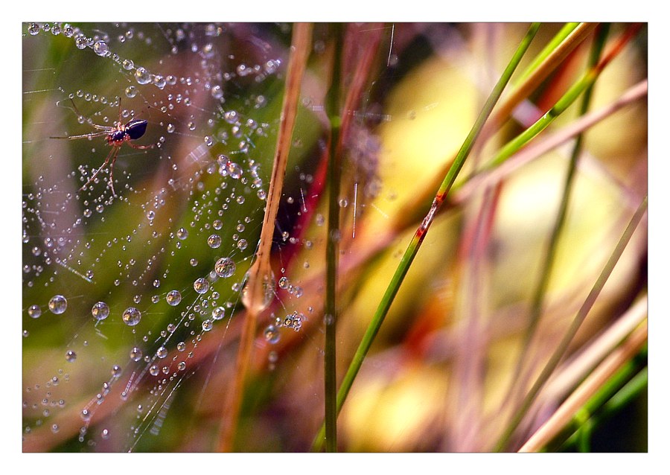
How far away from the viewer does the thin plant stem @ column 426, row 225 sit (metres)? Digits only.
0.066

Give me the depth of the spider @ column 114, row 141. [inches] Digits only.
2.6

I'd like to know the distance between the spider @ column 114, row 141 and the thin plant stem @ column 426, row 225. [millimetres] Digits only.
27

